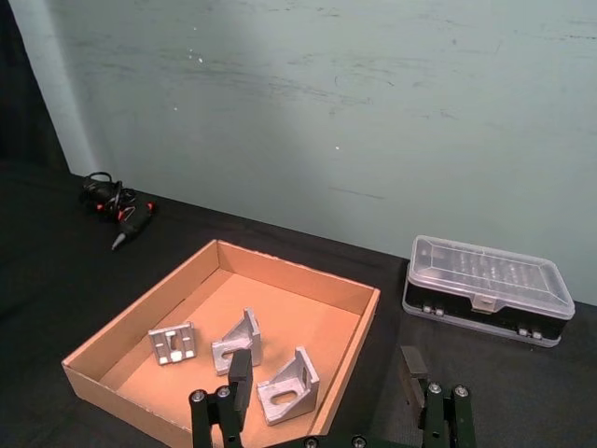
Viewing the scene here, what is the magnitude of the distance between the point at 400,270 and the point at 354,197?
0.34 meters

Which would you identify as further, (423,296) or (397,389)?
(423,296)

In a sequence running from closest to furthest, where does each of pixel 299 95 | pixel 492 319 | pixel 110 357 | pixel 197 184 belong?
pixel 110 357, pixel 492 319, pixel 299 95, pixel 197 184

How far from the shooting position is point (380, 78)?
0.66 meters

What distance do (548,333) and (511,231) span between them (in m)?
0.37

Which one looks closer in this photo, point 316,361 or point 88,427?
point 88,427

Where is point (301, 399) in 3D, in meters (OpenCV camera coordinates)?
(0.003, 0.131, 0.275)

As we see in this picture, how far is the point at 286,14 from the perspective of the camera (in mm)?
669

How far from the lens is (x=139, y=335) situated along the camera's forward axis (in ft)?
1.14

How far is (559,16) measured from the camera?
52.0 cm

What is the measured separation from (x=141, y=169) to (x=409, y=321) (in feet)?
2.87

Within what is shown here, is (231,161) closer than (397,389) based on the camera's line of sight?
No

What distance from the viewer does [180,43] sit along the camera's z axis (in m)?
0.79

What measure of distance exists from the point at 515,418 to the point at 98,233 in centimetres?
52.4

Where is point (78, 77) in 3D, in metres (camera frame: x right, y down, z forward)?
(-0.573, -0.385, 0.952)

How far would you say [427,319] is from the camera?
39.6 cm

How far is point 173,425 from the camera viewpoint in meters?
0.24

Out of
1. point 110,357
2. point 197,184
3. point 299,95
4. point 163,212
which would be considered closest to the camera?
point 110,357

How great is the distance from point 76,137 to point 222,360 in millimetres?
973

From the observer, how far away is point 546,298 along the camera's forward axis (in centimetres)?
36.0

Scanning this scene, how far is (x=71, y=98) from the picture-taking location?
0.99 meters

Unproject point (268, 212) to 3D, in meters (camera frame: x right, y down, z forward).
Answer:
(-0.073, -0.031, 0.904)

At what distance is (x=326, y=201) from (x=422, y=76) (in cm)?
31.7
